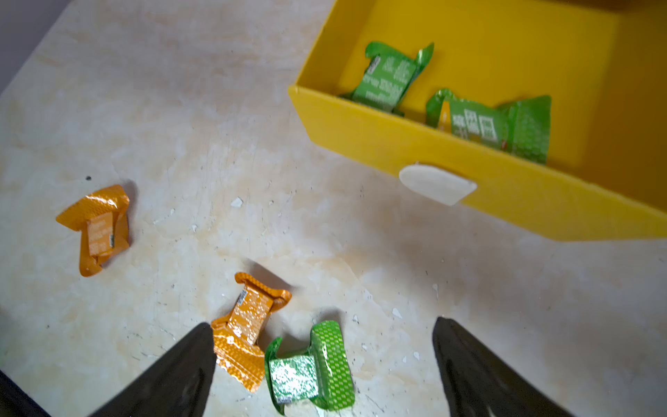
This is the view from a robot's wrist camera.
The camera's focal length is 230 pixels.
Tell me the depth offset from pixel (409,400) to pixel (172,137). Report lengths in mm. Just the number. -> 94
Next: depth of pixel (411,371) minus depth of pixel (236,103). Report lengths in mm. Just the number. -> -89
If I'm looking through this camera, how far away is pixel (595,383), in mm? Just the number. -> 193
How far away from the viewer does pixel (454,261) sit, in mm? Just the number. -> 226
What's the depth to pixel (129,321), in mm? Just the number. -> 250
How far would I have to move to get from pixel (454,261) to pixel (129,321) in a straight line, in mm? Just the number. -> 343
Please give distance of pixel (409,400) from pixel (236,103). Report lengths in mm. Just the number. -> 350
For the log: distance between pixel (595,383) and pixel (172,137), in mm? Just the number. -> 483
